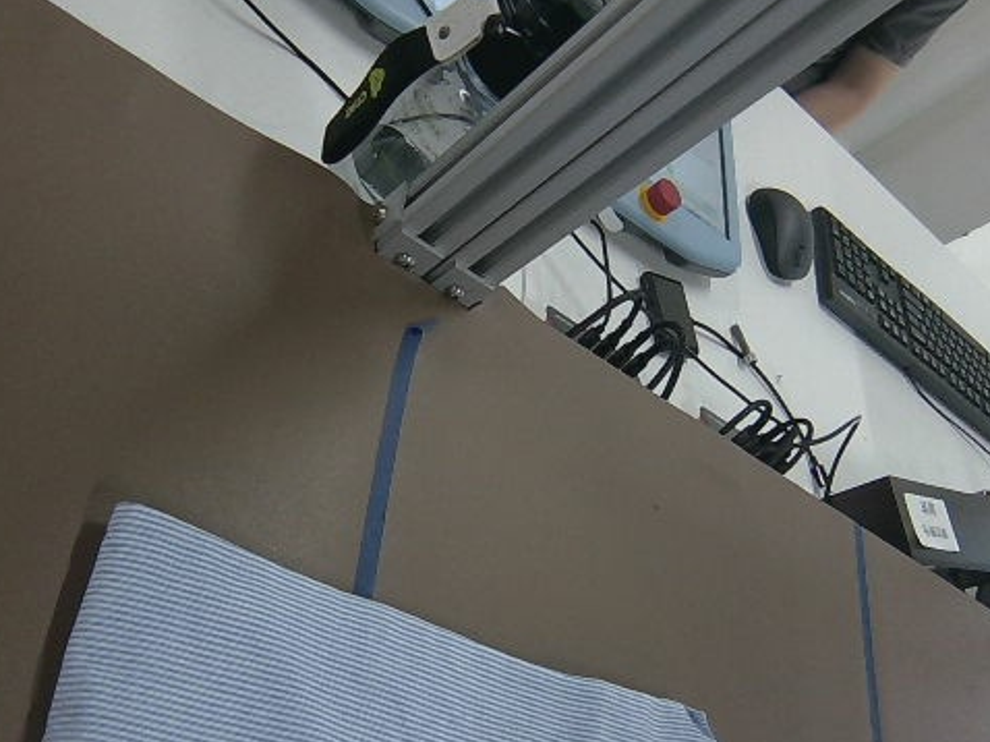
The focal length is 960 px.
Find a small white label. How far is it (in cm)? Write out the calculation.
Location: (928, 515)
Edge pixels: (922, 495), (940, 550)
Apparent size = sqrt((940 - 922)^2 + (550 - 495)^2) = 58 px
Real size ≈ 5.1 cm
Depth = focal length * real size / apparent size = 960 * 5.1 / 58 = 84.4 cm
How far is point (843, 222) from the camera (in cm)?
115.0
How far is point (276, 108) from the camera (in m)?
0.624
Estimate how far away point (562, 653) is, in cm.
47.1
